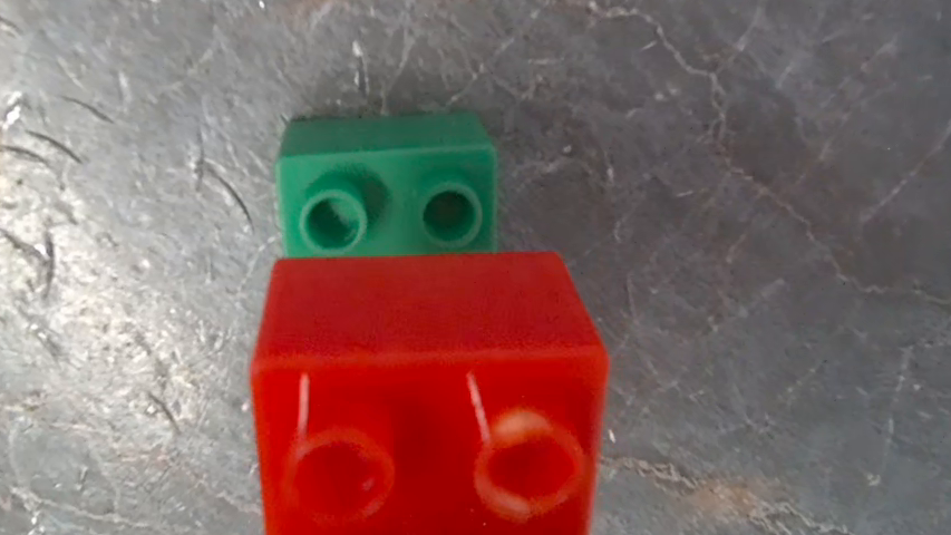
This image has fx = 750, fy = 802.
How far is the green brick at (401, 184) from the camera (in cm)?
10.9
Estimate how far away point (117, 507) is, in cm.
14.7
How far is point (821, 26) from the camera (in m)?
0.124
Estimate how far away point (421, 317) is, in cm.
7.4
